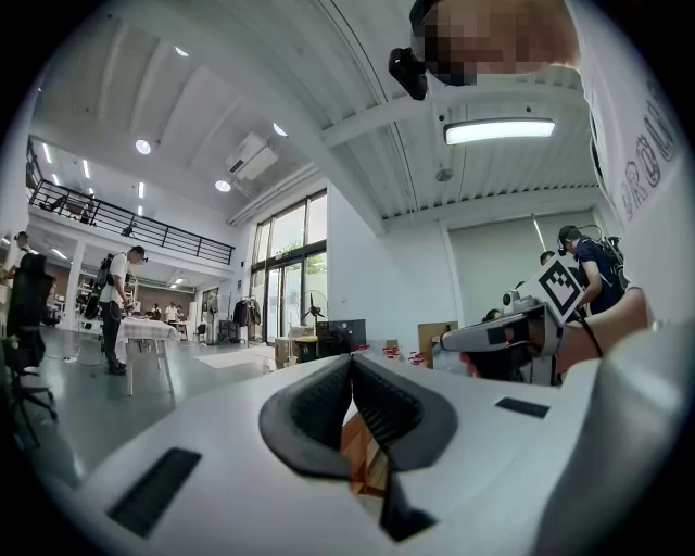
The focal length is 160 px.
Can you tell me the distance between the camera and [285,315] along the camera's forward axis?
415.0 centimetres

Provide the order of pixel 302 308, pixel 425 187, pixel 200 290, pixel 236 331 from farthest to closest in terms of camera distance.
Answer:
pixel 200 290
pixel 236 331
pixel 302 308
pixel 425 187

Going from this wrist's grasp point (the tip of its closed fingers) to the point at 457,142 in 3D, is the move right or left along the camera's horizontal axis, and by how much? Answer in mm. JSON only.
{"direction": "right", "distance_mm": 988}

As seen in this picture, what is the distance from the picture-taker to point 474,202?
7.120 feet

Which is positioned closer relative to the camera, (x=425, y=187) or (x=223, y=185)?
(x=425, y=187)

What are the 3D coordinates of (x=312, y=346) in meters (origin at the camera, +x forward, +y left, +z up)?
(2.526, 0.579, -1.133)

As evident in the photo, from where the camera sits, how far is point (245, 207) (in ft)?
16.35

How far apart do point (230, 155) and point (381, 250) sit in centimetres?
486.8

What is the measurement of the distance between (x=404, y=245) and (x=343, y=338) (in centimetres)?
182.2

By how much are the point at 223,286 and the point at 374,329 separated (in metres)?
6.09

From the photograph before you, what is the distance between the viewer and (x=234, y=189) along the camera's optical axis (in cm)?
482.2

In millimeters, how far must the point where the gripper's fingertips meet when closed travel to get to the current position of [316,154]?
1683

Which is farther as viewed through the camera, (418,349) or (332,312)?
(332,312)

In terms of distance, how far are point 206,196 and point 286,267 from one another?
4372mm

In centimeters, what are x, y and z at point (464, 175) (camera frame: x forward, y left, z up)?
(171.4, -156.3, 137.6)

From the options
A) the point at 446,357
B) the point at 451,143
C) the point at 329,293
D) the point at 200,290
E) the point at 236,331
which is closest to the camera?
the point at 451,143

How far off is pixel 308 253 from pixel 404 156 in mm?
3073

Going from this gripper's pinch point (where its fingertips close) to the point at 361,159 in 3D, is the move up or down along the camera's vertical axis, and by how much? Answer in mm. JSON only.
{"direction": "up", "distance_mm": 1408}

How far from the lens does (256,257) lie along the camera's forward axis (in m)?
5.34

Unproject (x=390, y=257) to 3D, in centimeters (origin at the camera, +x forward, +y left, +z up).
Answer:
(281.0, -74.8, 34.8)

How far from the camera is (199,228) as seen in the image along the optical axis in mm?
4519

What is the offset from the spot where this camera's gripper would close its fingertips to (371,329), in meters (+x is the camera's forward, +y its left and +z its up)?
(2.619, -0.408, -0.841)

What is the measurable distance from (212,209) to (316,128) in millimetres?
6304

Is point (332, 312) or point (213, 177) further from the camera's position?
point (213, 177)

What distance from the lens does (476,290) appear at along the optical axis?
7.250 ft

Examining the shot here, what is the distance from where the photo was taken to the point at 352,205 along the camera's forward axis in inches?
82.30

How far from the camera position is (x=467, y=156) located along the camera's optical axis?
4.641ft
